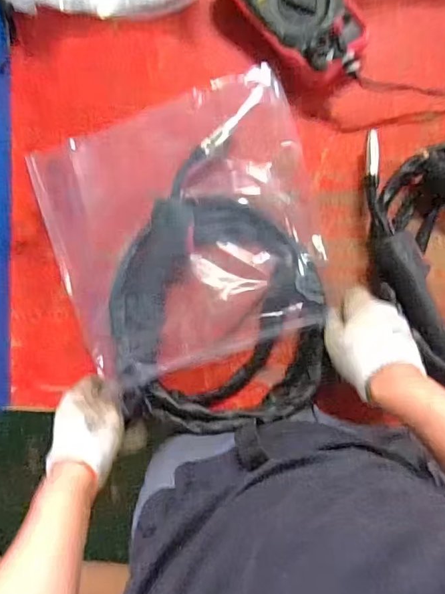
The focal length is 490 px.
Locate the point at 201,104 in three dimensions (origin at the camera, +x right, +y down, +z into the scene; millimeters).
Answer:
(-26, -239, 607)

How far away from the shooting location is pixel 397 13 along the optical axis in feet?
1.95

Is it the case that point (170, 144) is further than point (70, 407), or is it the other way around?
point (170, 144)

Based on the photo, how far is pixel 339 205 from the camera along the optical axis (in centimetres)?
60.9

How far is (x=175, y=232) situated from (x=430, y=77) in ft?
1.20

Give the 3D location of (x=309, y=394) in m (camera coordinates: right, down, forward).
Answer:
(0.099, 0.112, 0.569)

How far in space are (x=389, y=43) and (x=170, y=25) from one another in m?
0.27

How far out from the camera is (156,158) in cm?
61.3

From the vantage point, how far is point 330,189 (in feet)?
1.99

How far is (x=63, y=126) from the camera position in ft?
2.03

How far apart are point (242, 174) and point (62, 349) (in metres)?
0.32

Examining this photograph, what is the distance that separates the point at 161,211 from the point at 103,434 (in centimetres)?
26.1

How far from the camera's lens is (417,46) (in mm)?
602

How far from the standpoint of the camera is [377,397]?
486 mm

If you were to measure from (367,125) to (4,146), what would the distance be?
0.45 metres

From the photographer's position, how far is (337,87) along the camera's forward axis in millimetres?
599

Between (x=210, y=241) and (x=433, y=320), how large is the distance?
277 millimetres

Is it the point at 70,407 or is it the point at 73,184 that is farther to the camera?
the point at 73,184

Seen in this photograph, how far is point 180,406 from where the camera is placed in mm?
570

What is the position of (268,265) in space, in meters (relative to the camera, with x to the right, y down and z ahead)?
(0.055, -0.038, 0.596)
